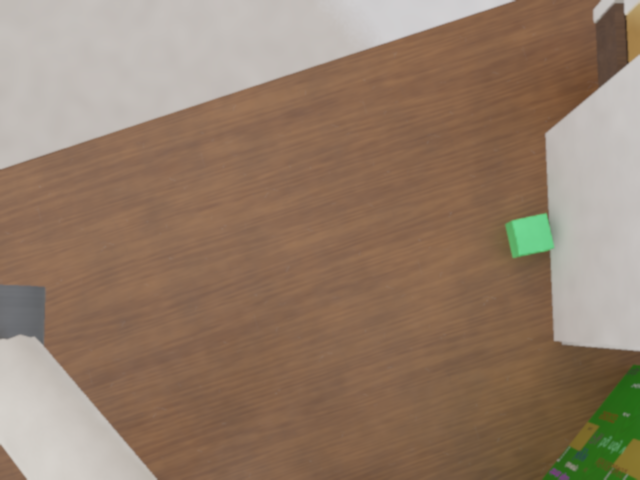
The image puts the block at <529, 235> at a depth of 0.924 metres.
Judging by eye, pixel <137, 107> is 1.929 metres from the camera.
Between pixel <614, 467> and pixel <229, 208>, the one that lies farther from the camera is pixel <229, 208>.
